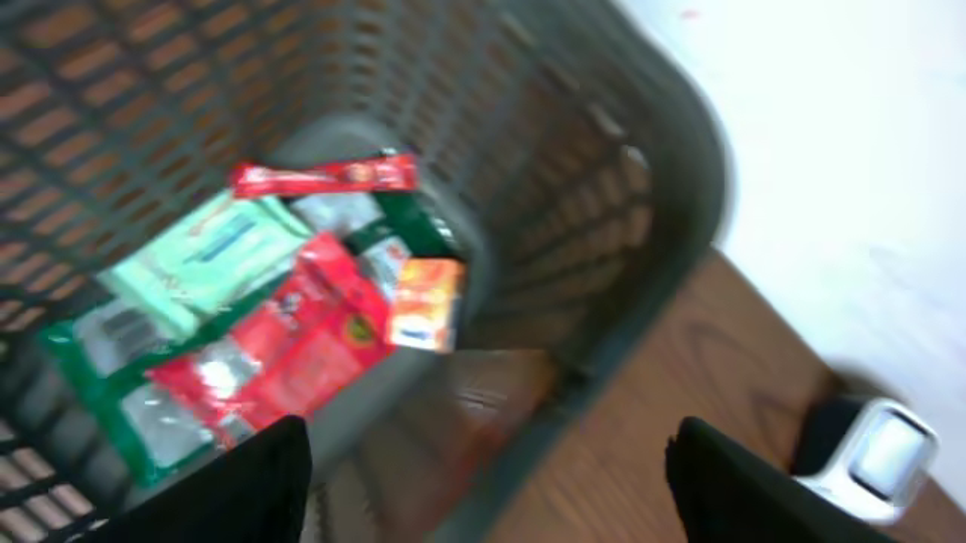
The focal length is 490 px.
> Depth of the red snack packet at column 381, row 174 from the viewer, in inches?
16.9 inches.
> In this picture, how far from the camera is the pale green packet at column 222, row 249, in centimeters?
I'd estimate 37.7 centimeters.
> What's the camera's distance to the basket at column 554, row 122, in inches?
Roughly 12.0 inches from the viewpoint.
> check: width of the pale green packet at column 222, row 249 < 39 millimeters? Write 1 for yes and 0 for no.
0
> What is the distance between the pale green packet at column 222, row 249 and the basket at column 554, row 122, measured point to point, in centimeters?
That's roughly 26.8 centimeters.
